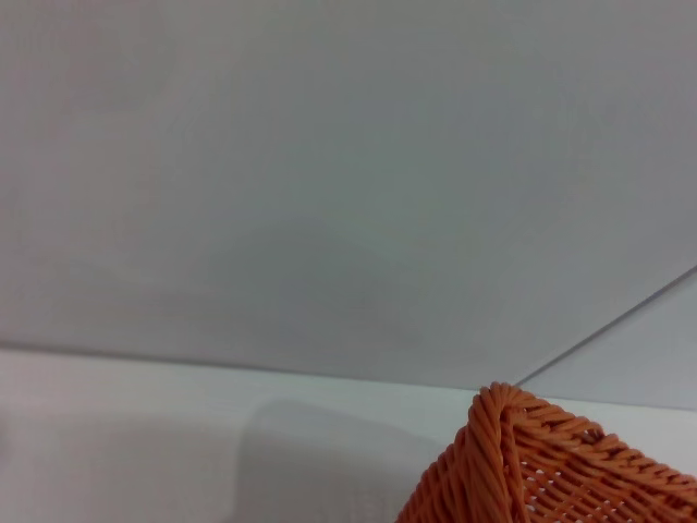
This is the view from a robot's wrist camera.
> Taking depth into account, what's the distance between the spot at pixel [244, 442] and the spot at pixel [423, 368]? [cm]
11.8
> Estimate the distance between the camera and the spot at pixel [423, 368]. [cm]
38.4
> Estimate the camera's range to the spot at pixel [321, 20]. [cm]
18.6
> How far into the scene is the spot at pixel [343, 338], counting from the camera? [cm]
33.5
